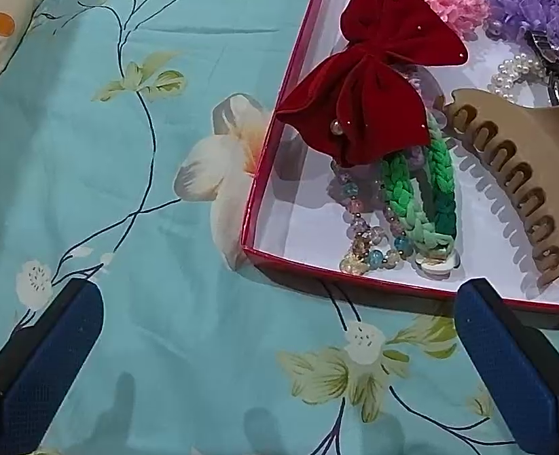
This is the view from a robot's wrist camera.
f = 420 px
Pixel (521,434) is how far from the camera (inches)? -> ~2.8 inches
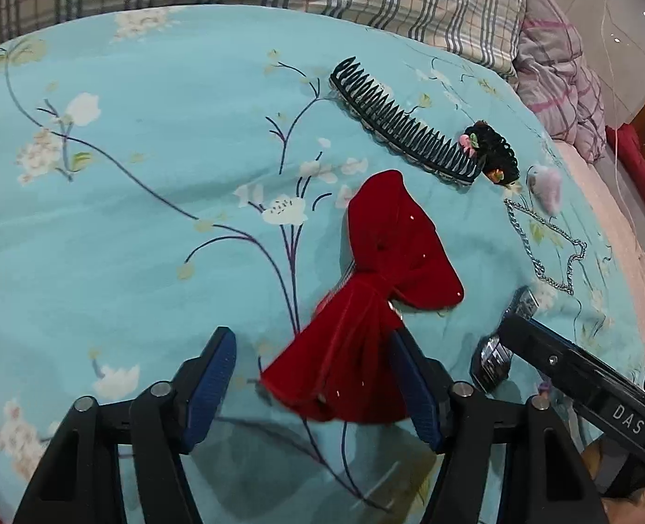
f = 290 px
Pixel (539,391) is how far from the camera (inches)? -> ~5.6 inches
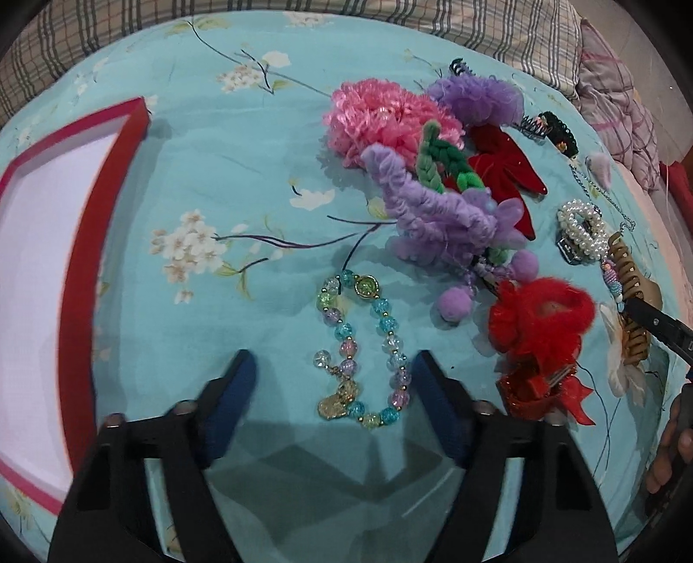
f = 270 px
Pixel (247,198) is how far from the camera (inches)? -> ~5.8 inches
